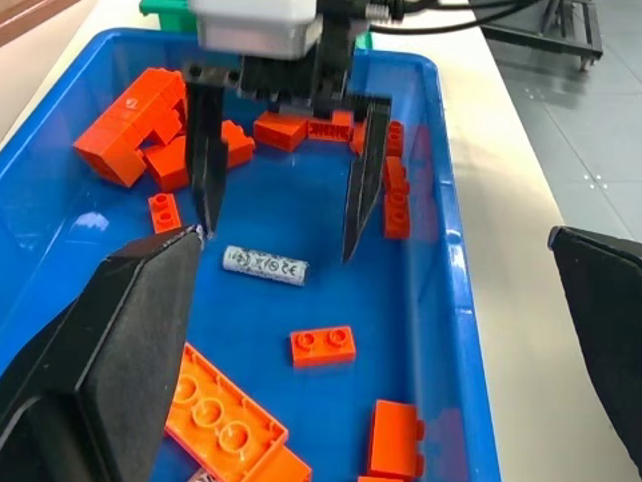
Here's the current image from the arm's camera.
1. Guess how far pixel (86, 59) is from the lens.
Roughly 32.4 cm.
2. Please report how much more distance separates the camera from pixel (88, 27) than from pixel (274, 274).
Roughly 19.3 cm.
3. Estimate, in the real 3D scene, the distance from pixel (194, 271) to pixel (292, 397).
Roughly 15.8 cm.
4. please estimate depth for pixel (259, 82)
Roughly 22.7 cm.
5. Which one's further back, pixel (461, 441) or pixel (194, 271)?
Pixel (461, 441).
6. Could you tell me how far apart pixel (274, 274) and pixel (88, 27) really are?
Roughly 33.8 cm.
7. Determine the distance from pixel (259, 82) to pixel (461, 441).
Roughly 16.2 cm.
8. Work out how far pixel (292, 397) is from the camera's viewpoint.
Roughly 23.9 cm.
